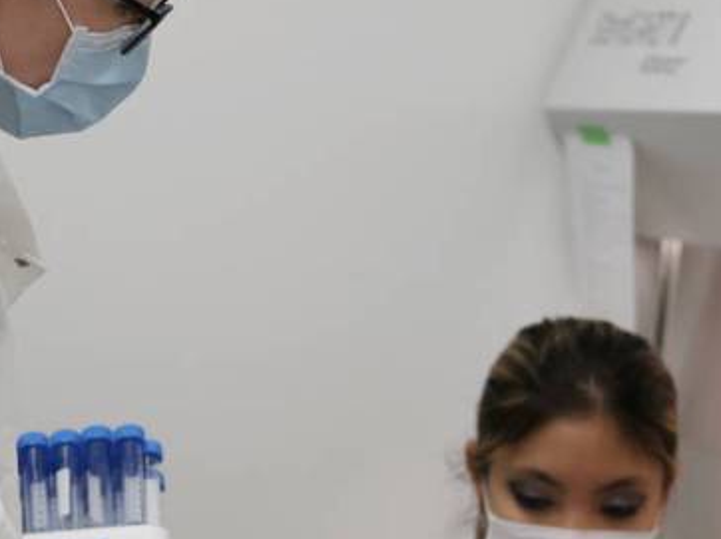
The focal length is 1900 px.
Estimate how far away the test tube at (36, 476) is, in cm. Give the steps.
Opposite edges: (33, 431), (36, 532)
Physical span: about 9.5 cm
Span in pixels = sqrt((36 - 33)^2 + (532 - 431)^2) = 101 px
Distance from the camera = focal length * physical span / span in pixels = 1900 * 9.5 / 101 = 178.7 cm
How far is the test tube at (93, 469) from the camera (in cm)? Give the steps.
Opposite edges: (93, 425), (94, 527)
Physical span: about 9.5 cm
Span in pixels = sqrt((94 - 93)^2 + (527 - 425)^2) = 102 px
Distance from the camera = focal length * physical span / span in pixels = 1900 * 9.5 / 102 = 177.0 cm
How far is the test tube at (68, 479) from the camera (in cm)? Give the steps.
Opposite edges: (68, 430), (72, 528)
Physical span: about 9.2 cm
Span in pixels = sqrt((72 - 68)^2 + (528 - 430)^2) = 98 px
Distance from the camera = focal length * physical span / span in pixels = 1900 * 9.2 / 98 = 178.4 cm
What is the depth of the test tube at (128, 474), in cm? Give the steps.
Opposite edges: (131, 423), (129, 524)
Physical span: about 9.3 cm
Span in pixels = sqrt((131 - 129)^2 + (524 - 423)^2) = 101 px
Distance from the camera = focal length * physical span / span in pixels = 1900 * 9.3 / 101 = 175.0 cm
